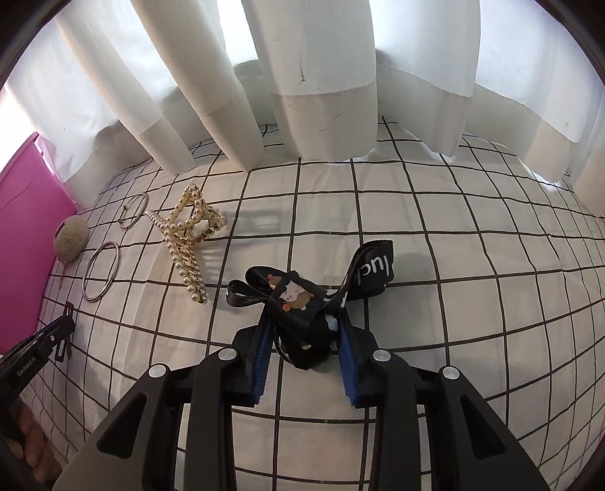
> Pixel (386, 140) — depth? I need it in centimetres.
21.1
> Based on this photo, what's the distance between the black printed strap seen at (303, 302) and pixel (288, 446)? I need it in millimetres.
85
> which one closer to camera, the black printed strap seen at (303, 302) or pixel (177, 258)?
black printed strap seen at (303, 302)
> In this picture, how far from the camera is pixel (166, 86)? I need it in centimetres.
19.5
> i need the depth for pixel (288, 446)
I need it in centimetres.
9.6
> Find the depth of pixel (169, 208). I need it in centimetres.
20.6
